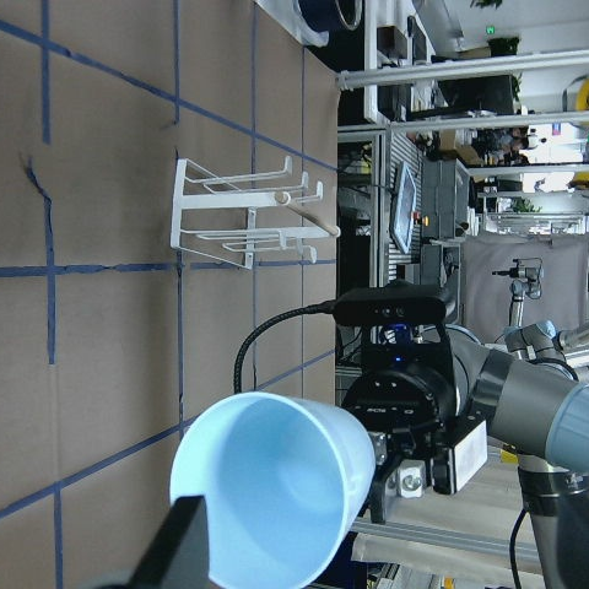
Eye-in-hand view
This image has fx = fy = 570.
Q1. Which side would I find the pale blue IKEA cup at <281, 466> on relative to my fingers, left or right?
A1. left

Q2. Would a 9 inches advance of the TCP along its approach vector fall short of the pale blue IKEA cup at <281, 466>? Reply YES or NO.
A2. NO.

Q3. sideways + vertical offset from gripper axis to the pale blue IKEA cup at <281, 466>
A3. Left by 1.6 inches and down by 1.4 inches.

